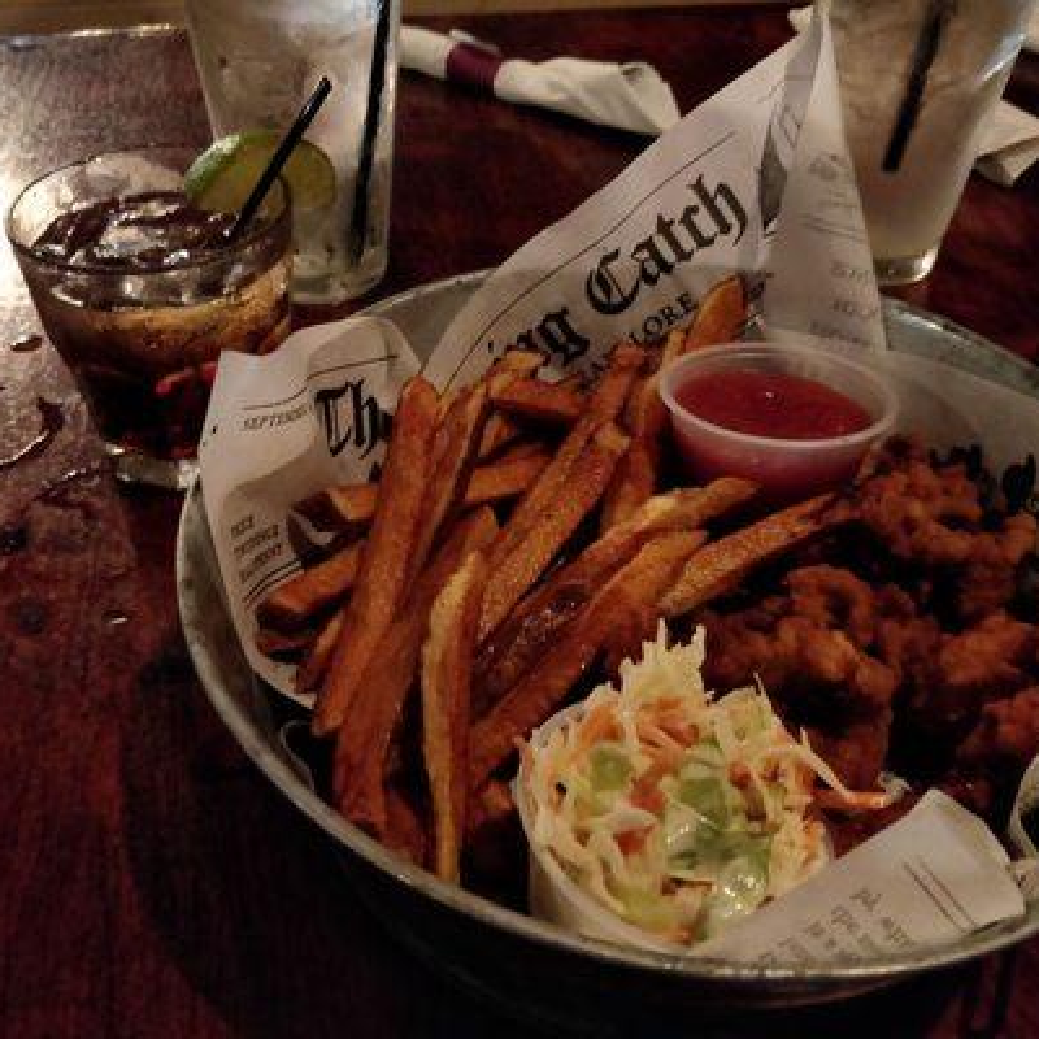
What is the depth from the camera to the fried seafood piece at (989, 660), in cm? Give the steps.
Opposite edges: (938, 654), (1031, 653)
Physical size across the line of sight: about 2.2 cm
Apparent size = sqrt((1031 - 938)^2 + (654 - 653)^2) = 93 px
Focal length: about 1390 px
Distance = focal length * physical size / apparent size = 1390 * 2.2 / 93 = 32.9 cm
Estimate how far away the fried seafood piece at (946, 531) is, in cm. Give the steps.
Opposite edges: (863, 477), (1014, 598)
Physical size across the line of sight: about 4.9 cm
Apparent size = sqrt((1014 - 863)^2 + (598 - 477)^2) = 193 px
Distance = focal length * physical size / apparent size = 1390 * 4.9 / 193 = 35.3 cm
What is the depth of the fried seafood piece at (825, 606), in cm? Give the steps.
Opposite edges: (785, 579), (876, 618)
Physical size across the line of sight: about 2.5 cm
Apparent size = sqrt((876 - 785)^2 + (618 - 579)^2) = 99 px
Distance = focal length * physical size / apparent size = 1390 * 2.5 / 99 = 35.1 cm
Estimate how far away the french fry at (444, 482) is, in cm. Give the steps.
Opposite edges: (474, 386), (415, 580)
Physical size across the line of sight: about 5.3 cm
Apparent size = sqrt((474 - 415)^2 + (580 - 386)^2) = 203 px
Distance = focal length * physical size / apparent size = 1390 * 5.3 / 203 = 36.3 cm
